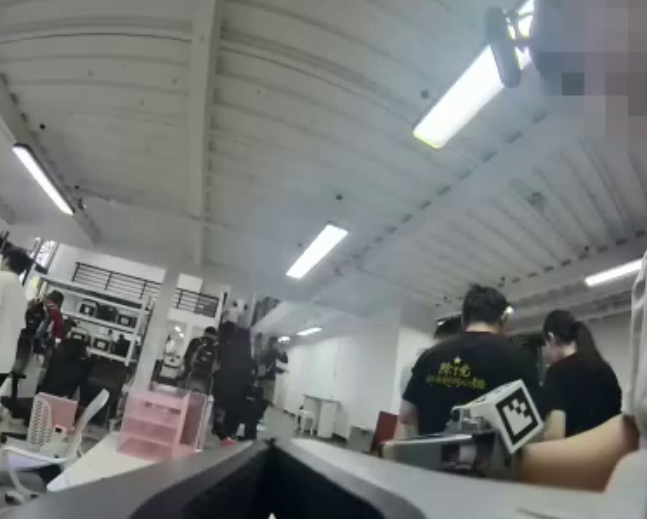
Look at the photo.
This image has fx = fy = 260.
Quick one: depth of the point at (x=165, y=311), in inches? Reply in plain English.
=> The distance from the camera to the point at (x=165, y=311) is 137.5 in.
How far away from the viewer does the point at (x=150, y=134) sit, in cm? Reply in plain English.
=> In this image, the depth of the point at (x=150, y=134) is roughly 188.7 cm.
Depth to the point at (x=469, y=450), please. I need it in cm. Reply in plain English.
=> The point at (x=469, y=450) is at a depth of 22.9 cm.
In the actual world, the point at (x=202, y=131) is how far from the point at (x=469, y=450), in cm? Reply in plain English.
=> Between the point at (x=202, y=131) and the point at (x=469, y=450), the distance is 208.7 cm.
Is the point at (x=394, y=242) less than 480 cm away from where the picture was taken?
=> Yes.
